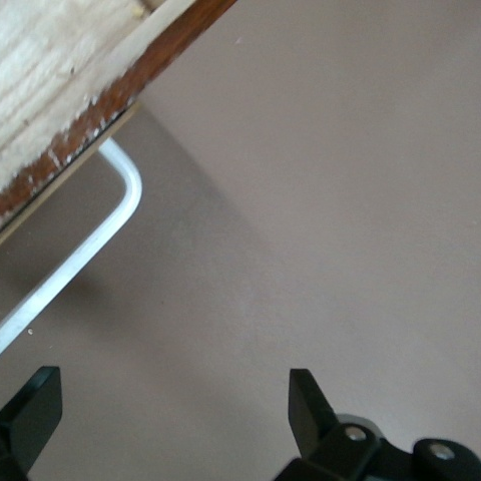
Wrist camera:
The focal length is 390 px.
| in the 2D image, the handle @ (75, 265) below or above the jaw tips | above |
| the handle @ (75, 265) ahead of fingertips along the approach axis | 14.3cm |
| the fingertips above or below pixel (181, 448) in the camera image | above |
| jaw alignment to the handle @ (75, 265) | left: 8.6cm, then up: 3.4cm |
